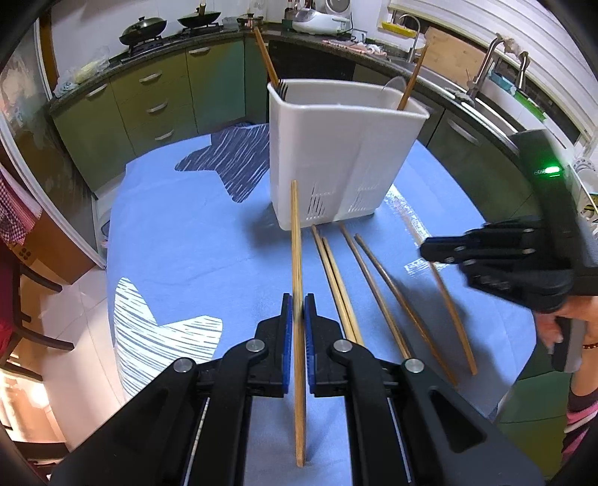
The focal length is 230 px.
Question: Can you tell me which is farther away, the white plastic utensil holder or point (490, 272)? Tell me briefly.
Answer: The farther one is the white plastic utensil holder.

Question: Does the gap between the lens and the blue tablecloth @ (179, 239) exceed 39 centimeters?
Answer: No.

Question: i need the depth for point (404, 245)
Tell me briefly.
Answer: About 27.9 centimeters from the camera.

